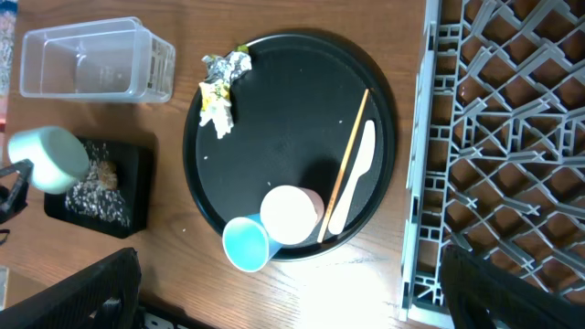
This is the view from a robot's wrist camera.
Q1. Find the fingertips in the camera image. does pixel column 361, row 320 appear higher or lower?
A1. Lower

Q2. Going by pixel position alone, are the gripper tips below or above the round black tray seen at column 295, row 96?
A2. Below

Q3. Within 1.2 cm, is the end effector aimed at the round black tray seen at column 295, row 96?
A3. No

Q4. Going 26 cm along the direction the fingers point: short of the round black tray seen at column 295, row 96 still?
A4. Yes

